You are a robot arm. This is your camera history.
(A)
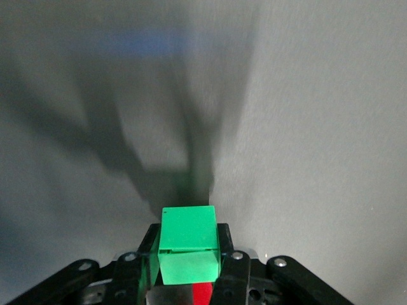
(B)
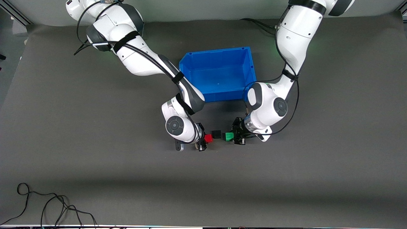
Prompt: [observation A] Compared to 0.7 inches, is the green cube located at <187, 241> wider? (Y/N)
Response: Y

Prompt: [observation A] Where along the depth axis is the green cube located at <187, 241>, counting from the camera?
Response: 5.5 inches

